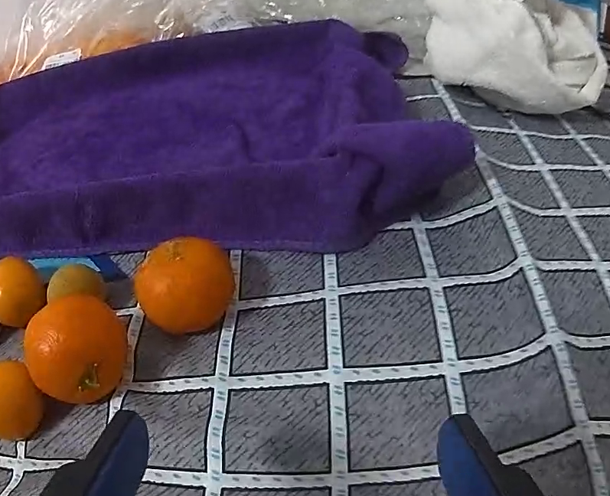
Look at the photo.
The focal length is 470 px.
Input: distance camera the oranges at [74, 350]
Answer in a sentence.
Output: The estimated depth of the oranges at [74, 350] from the camera is 5.9 in.
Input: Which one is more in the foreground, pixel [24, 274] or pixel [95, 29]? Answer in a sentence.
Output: In this photo, of pixel [24, 274] and pixel [95, 29], the one closer to the camera is pixel [24, 274].
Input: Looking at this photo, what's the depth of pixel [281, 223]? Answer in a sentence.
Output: The distance between the camera and pixel [281, 223] comes out to 8.1 in.
